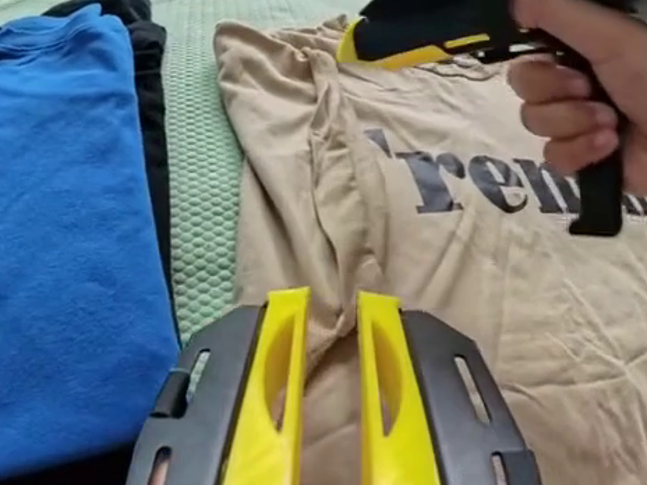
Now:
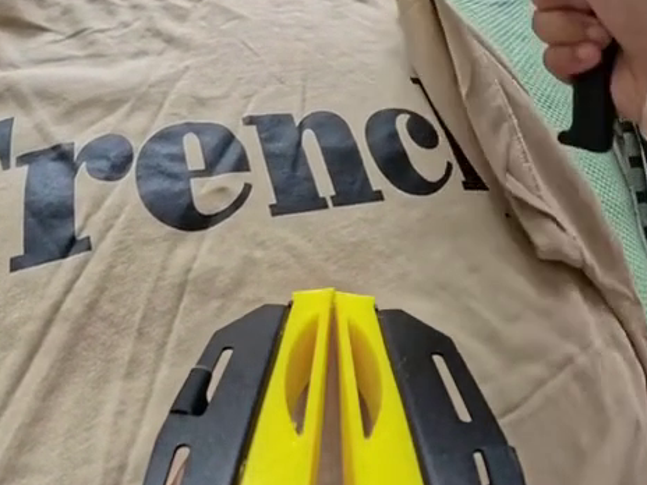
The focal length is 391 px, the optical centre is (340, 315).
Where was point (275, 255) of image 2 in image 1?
[548, 232]
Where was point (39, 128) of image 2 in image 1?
[403, 138]
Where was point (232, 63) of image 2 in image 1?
[494, 126]
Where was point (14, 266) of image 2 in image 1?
[417, 208]
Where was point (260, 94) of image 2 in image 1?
[515, 146]
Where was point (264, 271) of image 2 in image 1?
[545, 239]
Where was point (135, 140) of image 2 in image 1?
[463, 159]
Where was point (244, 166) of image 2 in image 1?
[522, 185]
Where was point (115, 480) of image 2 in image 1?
[495, 329]
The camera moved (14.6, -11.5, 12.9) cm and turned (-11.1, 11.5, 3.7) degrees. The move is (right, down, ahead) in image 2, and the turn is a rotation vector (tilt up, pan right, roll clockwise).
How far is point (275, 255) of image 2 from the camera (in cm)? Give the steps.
Same point in image 1: (548, 232)
Lens distortion: too large to triangulate
Estimated depth ≈ 19.5 cm
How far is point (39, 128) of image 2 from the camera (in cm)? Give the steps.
Same point in image 1: (403, 138)
Lens distortion: too large to triangulate
Estimated depth ≈ 16.3 cm
